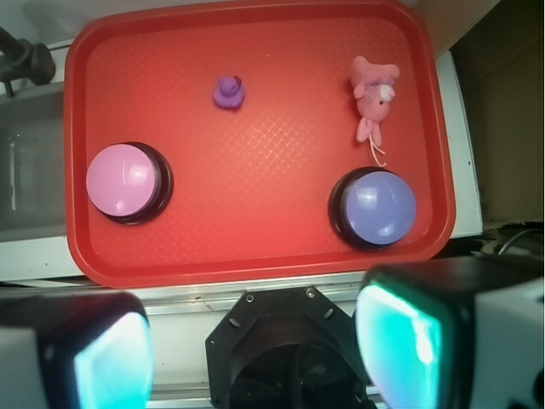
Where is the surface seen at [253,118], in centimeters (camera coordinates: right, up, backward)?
(-0.6, 9.9, -30.7)

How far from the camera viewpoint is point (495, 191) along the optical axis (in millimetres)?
305

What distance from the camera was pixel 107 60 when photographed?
0.31 metres

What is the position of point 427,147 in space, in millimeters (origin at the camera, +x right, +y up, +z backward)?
(191, 69, -309)

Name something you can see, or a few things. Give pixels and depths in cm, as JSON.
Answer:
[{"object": "bluish-purple dome button", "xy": [380, 202], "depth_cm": 27.1}, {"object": "pink plush mouse", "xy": [373, 92], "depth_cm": 28.2}, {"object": "pink dome button", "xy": [123, 178], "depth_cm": 27.0}]

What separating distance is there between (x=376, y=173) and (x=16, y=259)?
0.40 m

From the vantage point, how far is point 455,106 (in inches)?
12.72

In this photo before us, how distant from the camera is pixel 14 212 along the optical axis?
0.990 feet

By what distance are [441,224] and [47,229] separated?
17.17 inches

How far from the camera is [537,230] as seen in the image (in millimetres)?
263

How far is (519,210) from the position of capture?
0.911ft

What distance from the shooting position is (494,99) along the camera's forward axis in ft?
0.97

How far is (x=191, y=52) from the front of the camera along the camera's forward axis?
31.2 centimetres

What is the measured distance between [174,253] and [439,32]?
0.38m

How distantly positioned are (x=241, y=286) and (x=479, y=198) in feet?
0.97
